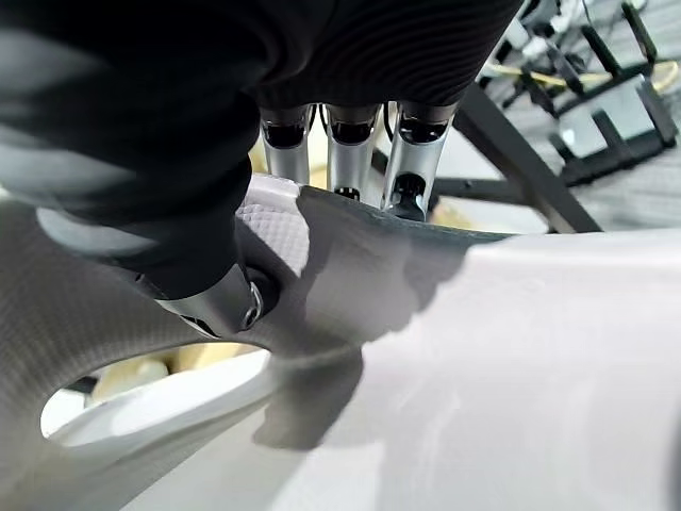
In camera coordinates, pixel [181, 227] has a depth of 6.1 cm.
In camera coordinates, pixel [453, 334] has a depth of 12.3 cm.
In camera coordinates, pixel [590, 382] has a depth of 11.4 cm.
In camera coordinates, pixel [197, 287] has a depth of 7.7 cm.
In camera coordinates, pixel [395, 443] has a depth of 10.3 cm.
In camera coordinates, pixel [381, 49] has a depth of 6.5 cm.
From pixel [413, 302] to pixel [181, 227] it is 8.5 cm.
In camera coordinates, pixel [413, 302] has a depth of 12.1 cm.
